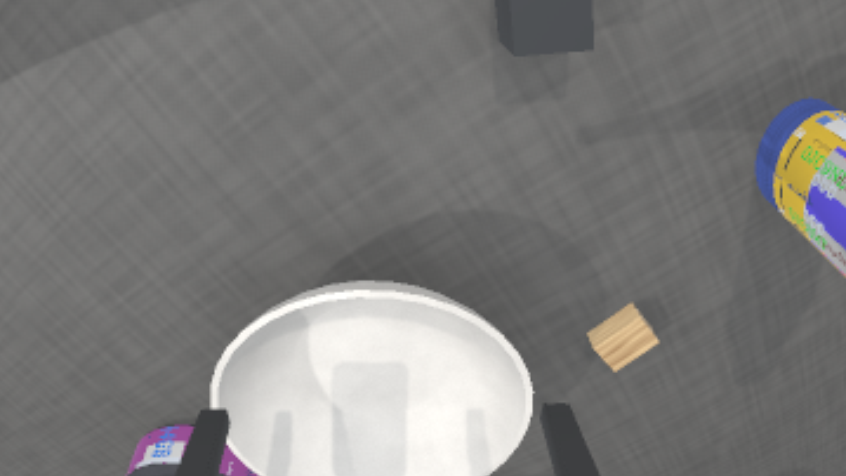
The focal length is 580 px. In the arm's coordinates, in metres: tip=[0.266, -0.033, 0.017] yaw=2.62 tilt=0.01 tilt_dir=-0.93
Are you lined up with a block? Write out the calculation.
Block: pixel (543, 8)
Where the gripper would land: (383, 203)
Gap right in the image: about 0.048 m
Gap up in the image: about 0.079 m
Image right, in the arm's axes = (cos(yaw), sin(yaw)) = (cos(2.62), sin(2.62)) = (-0.867, 0.498)
Image up, in the arm's axes = (-sin(yaw), cos(yaw)) = (-0.498, -0.867)
Move = gap right * image right + gap up * image up = 0.048 * (-0.867, 0.498) + 0.079 * (-0.498, -0.867) = (-0.081, -0.045) m
Target = tip + move = (0.266, -0.033) + (-0.081, -0.045) = (0.185, -0.078) m
Distance to move = sqrt((-0.081)^2 + (-0.045)^2) = 0.093 m
Lined up (within 0.02 m)? 0.093 >= 0.02, so no
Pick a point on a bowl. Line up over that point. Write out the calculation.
Bowl: pixel (373, 394)
Where the gripper would land: (383, 203)
Gap right in the image: about -0.005 m
Gap up in the image: about -0.099 m
Image right, in the arm's axes = (cos(yaw), sin(yaw)) = (cos(2.62), sin(2.62)) = (-0.867, 0.498)
Image up, in the arm's axes = (-sin(yaw), cos(yaw)) = (-0.498, -0.867)
Move = gap right * image right + gap up * image up = -0.005 * (-0.867, 0.498) + (-0.099) * (-0.498, -0.867) = (0.054, 0.083) m
Target = tip + move = (0.266, -0.033) + (0.054, 0.083) = (0.320, 0.050) m
Distance to move = sqrt(0.054^2 + 0.083^2) = 0.099 m
Lined up before the move (within 0.02 m)? 0.099 >= 0.02, so no
